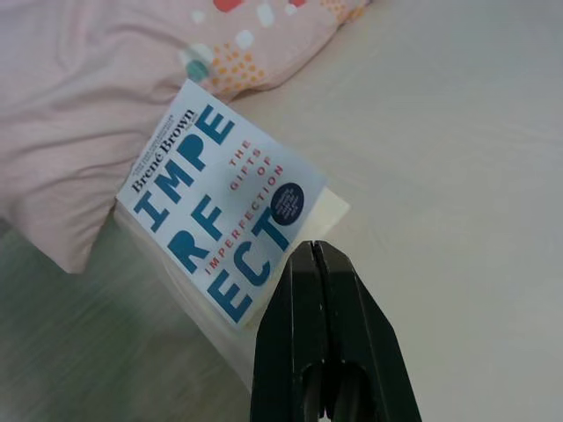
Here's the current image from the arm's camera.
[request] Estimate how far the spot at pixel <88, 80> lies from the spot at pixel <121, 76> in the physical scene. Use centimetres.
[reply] 3 centimeters
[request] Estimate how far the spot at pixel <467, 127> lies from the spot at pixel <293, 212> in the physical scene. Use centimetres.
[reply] 21 centimeters
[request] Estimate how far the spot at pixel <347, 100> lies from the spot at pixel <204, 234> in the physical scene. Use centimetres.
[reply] 21 centimeters
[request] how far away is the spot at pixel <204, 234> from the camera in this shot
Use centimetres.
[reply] 32 centimeters
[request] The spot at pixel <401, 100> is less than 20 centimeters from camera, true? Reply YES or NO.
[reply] NO
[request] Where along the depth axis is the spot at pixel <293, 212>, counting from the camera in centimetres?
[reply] 27 centimeters
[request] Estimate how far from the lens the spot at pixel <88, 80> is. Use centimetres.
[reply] 31 centimeters
